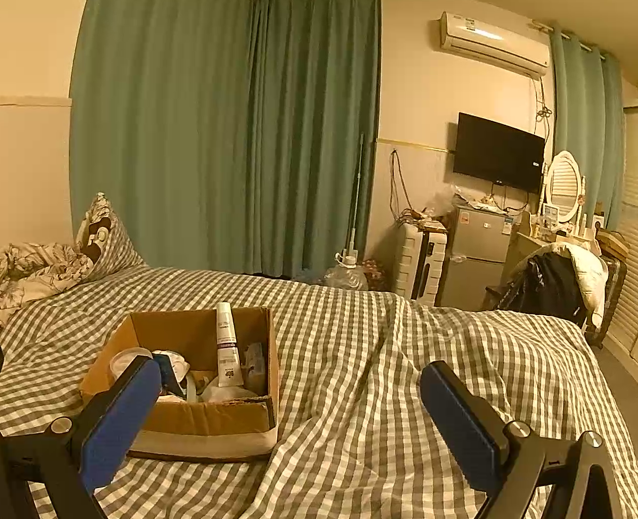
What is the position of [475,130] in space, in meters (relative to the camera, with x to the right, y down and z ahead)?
(1.115, -0.908, 1.874)

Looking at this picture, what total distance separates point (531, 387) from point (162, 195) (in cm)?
145.5

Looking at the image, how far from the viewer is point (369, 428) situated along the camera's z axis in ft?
1.150

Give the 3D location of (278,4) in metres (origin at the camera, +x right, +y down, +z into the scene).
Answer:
(-0.267, -2.072, 1.891)

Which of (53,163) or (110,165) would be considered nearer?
(53,163)

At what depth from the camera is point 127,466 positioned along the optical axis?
0.855 ft

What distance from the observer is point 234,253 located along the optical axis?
223.3cm

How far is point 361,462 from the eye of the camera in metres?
0.300

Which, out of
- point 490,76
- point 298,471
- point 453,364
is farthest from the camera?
point 490,76

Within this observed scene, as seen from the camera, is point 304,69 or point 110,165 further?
point 304,69

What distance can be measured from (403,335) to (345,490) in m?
0.318

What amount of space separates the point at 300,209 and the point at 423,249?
0.987 m

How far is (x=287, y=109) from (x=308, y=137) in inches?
10.66

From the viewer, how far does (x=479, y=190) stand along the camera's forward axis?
2.014 m

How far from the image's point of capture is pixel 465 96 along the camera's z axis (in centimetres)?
187.3

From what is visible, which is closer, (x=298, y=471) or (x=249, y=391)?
(x=298, y=471)

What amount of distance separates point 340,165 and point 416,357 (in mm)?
1962

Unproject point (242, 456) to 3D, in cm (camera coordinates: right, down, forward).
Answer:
(-8.2, 22.1, 29.4)

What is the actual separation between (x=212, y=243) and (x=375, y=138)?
1342 mm

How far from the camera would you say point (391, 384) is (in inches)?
16.85

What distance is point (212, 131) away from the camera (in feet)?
5.241

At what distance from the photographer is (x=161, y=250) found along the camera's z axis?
133.3 cm

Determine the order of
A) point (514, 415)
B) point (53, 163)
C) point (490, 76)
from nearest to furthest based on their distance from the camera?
point (514, 415) < point (53, 163) < point (490, 76)
